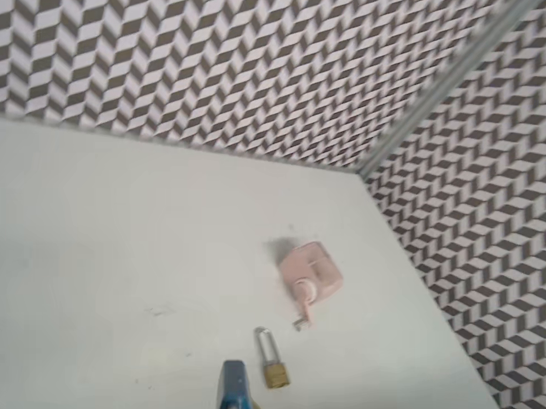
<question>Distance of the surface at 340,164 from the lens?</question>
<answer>roughly 0.957 meters</answer>
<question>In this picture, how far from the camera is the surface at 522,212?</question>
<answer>roughly 0.757 meters</answer>
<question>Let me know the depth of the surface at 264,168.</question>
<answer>roughly 0.753 meters</answer>
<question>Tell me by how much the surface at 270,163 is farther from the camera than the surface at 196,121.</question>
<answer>roughly 0.111 meters</answer>
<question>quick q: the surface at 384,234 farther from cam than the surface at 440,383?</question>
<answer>yes</answer>
